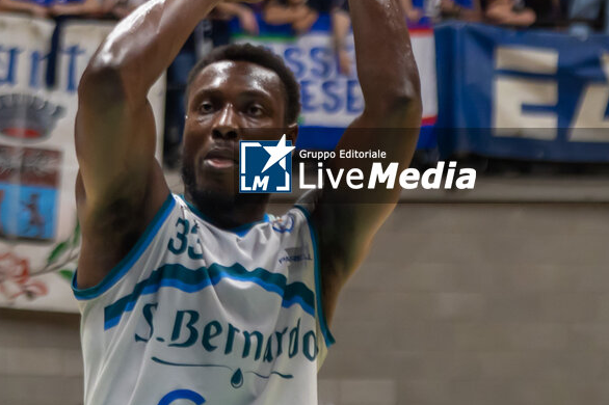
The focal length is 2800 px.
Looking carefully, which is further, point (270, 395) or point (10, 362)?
point (10, 362)

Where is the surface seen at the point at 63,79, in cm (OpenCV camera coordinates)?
(-160, -82, 1866)

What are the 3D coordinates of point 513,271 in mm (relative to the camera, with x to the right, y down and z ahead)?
(1430, 472, 19121)

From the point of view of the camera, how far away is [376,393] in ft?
62.6

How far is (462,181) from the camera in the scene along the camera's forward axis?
19723mm

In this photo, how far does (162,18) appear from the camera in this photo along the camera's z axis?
16.3ft

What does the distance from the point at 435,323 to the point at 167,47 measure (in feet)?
46.6

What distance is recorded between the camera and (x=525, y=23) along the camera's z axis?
63.2 feet

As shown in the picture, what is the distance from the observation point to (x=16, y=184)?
18.5 m

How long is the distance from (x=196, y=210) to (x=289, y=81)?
37 centimetres

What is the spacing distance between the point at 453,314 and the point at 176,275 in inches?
551

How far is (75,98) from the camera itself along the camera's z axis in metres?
18.7

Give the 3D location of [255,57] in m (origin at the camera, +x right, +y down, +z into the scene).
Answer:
(-0.10, -0.29, 5.52)

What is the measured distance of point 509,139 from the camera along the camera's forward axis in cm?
1879

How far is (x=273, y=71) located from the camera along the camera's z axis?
218 inches

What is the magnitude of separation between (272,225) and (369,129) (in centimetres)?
29

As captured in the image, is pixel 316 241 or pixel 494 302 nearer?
pixel 316 241

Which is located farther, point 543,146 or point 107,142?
point 543,146

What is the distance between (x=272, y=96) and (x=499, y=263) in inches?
543

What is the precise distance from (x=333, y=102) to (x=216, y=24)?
0.98 meters

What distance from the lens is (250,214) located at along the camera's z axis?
554 centimetres
